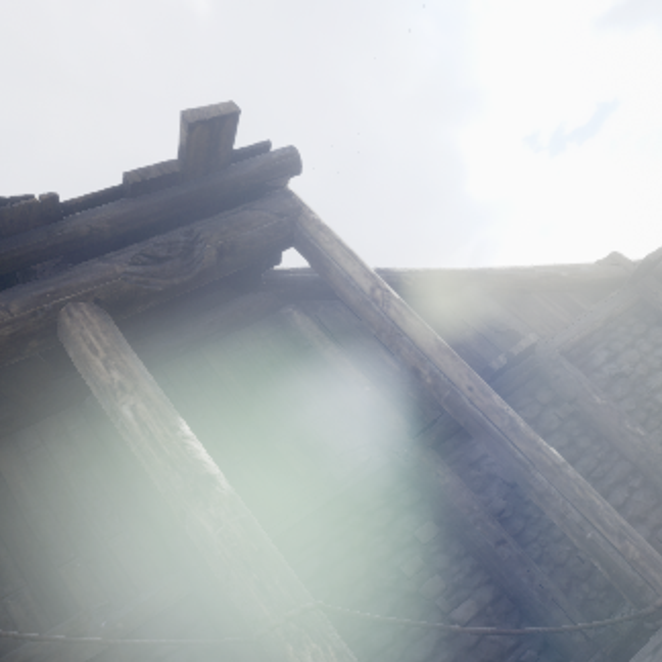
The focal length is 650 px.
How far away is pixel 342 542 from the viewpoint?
685 cm

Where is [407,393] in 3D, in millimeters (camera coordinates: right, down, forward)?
(978, 783, 8028)

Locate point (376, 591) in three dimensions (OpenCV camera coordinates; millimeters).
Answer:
(490, 2650, 6565)

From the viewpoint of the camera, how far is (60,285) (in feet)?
18.4

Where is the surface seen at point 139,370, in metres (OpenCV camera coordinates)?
(-1.46, 0.32, 5.33)

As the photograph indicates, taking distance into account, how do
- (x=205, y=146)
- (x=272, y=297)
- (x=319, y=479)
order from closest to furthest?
(x=205, y=146)
(x=319, y=479)
(x=272, y=297)

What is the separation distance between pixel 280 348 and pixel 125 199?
2.80 metres

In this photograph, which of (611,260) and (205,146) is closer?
(205,146)

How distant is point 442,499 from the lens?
7.13 meters

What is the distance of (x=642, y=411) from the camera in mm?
8130

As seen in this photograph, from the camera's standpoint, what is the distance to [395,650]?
625cm

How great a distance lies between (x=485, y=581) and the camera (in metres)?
6.74

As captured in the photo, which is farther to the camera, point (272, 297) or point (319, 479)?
point (272, 297)

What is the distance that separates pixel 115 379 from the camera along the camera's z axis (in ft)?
17.0

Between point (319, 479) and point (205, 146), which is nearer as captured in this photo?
point (205, 146)

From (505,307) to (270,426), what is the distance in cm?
375

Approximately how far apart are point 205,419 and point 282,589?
3.41m

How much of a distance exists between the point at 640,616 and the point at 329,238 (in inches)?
164

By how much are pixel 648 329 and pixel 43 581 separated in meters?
8.07

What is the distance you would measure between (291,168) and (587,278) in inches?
197

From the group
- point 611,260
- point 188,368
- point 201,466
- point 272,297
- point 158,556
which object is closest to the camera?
point 201,466

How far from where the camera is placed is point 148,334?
8.07m

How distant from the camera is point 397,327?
19.1 ft
